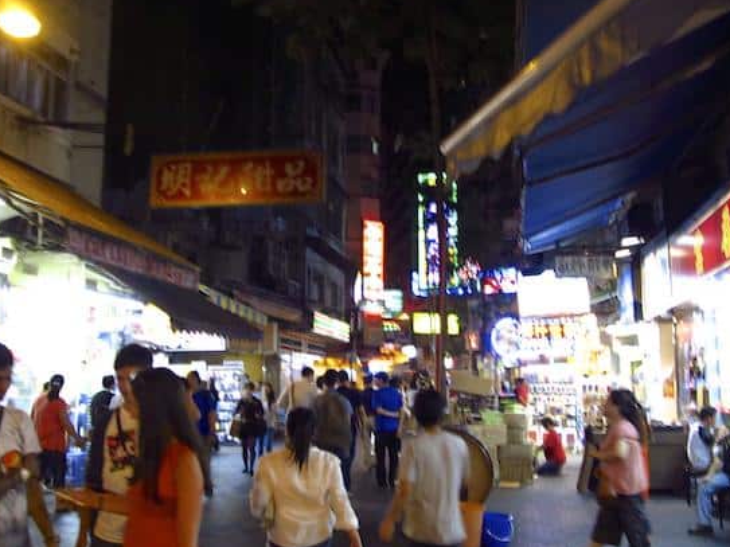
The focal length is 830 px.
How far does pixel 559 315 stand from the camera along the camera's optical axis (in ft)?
65.7

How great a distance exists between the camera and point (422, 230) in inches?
1786

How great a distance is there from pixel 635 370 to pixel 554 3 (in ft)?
47.0

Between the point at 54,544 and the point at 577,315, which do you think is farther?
the point at 577,315

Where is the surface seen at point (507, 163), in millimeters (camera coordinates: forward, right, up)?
(20027, 3405, 2634)

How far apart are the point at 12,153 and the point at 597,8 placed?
11077 mm

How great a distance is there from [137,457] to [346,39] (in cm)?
1058

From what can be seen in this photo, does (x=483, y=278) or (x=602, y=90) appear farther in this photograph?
(x=483, y=278)

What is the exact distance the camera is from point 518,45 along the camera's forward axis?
28.4 feet

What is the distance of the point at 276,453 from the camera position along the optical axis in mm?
4934

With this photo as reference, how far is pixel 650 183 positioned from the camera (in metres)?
13.4

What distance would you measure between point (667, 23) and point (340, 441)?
8084 mm

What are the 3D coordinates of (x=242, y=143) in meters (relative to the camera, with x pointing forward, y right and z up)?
(24.59, -3.61, 3.85)

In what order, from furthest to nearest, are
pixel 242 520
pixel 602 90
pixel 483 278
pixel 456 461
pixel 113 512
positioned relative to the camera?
pixel 483 278, pixel 242 520, pixel 602 90, pixel 456 461, pixel 113 512

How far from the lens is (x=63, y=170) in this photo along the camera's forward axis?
1482cm

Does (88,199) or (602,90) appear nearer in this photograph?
(602,90)

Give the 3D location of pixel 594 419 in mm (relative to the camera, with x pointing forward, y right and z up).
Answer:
(17819, 4899, -3125)

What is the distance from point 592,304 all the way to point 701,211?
1282cm

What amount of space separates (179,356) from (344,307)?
65.0 feet

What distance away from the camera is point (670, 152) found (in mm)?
11967

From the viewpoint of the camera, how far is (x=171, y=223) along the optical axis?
19655mm

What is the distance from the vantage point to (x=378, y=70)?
164ft

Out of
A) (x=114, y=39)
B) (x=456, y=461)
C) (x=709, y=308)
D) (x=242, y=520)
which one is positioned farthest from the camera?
(x=114, y=39)
